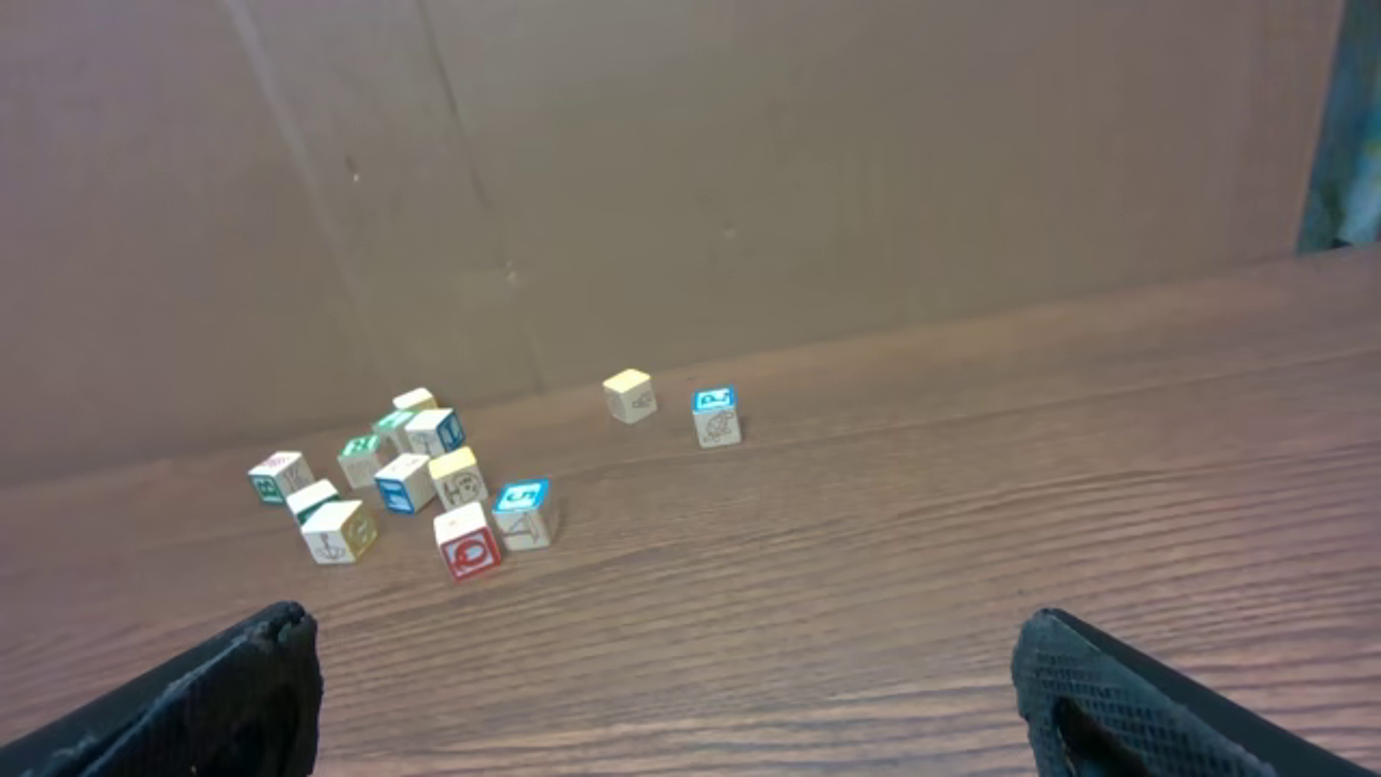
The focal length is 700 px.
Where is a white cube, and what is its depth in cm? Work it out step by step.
Position in the image: (337, 529)
Edges: (326, 504), (354, 560)
Size in pixels = √((354 − 326)² + (560 − 504)²) = 63 px
Actual size ≈ 4.3 cm
Depth = focal length × actual size ÷ size in pixels = 700 × 4.3 ÷ 63 = 47.8 cm
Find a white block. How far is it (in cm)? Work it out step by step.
Position in the image: (717, 400)
Edges: (712, 388), (720, 446)
Size in pixels = √((720 − 712)² + (446 − 388)²) = 59 px
Actual size ≈ 4.1 cm
Depth = focal length × actual size ÷ size in pixels = 700 × 4.1 ÷ 59 = 48.6 cm
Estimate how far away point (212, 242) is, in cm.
60.0
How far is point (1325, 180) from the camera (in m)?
0.54
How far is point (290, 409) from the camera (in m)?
0.67
